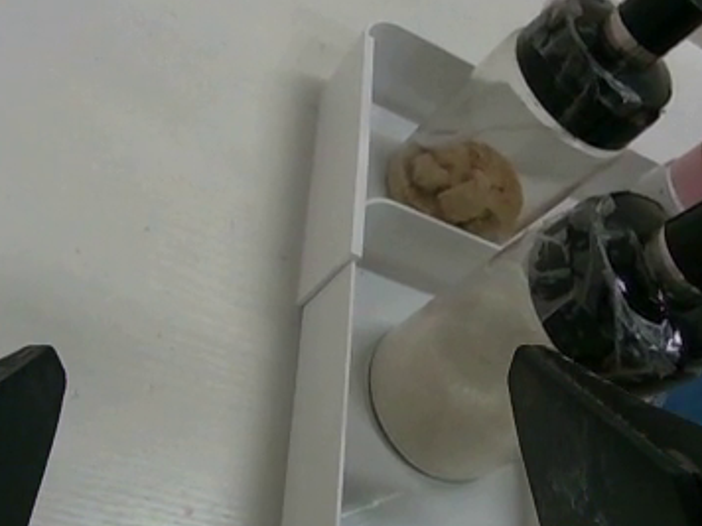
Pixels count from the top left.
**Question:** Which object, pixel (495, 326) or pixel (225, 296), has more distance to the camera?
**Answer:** pixel (225, 296)

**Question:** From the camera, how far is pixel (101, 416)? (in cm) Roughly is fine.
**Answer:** 23

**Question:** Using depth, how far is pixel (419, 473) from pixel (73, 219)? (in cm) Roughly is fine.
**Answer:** 15

